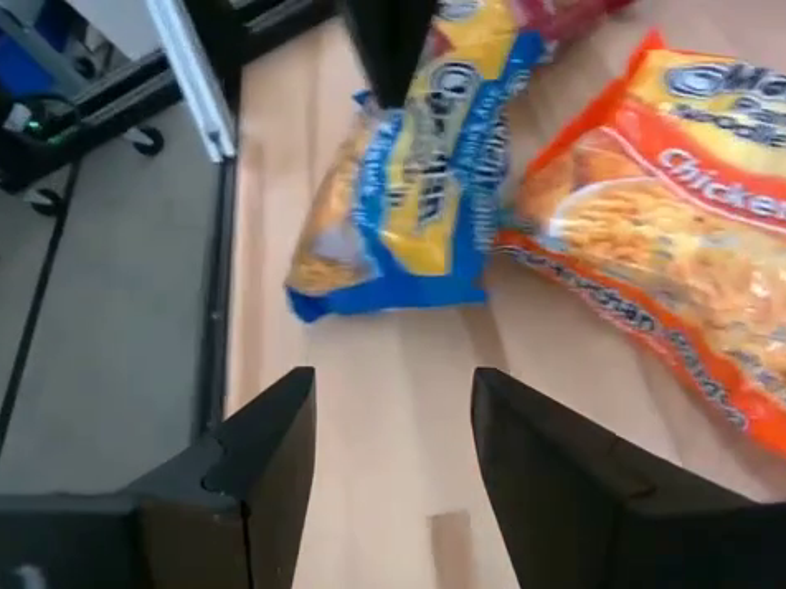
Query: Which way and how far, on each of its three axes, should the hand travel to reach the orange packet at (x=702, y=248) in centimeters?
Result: right: 10.4 / up: 1.2 / forward: 6.7
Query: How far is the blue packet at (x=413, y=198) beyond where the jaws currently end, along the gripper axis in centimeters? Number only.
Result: 12.0
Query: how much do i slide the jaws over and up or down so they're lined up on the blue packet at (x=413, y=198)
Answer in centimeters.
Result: right: 1.7 / up: 1.9
